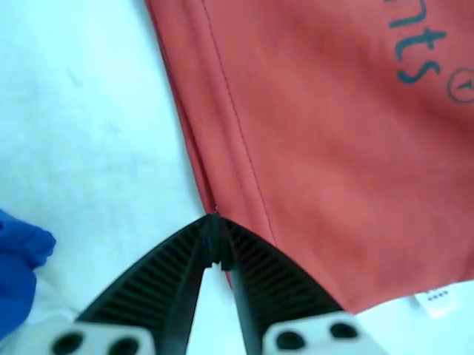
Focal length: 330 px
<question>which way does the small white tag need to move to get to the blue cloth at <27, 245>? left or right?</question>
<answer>left</answer>
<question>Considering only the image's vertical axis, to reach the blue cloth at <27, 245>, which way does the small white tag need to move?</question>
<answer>up</answer>
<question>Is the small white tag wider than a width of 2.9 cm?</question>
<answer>no</answer>
